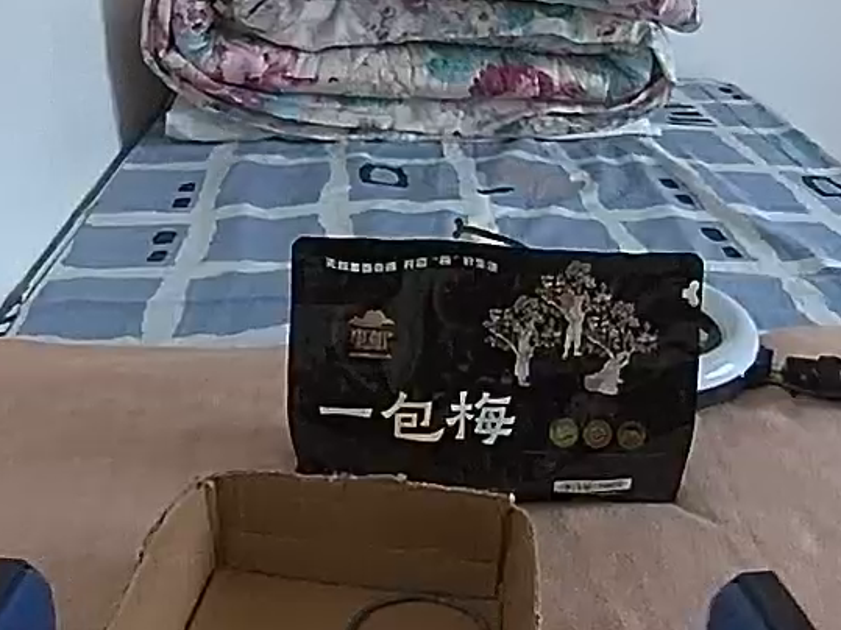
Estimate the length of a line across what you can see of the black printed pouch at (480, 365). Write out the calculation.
True size ≈ 23.6 cm
Edge pixels: (288, 347), (698, 387)
Apparent size = √((698 - 288)² + (387 - 347)²) = 412 px
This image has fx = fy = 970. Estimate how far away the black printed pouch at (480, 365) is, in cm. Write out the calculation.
Depth = focal length × true size / apparent size = 970 × 23.6 / 412 = 55.6 cm
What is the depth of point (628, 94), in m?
1.280
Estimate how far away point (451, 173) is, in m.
1.146
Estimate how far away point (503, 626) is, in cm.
44.9
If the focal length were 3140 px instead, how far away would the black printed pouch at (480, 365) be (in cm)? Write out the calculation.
Depth = focal length × true size / apparent size = 3140 × 23.6 / 412 = 179.9 cm
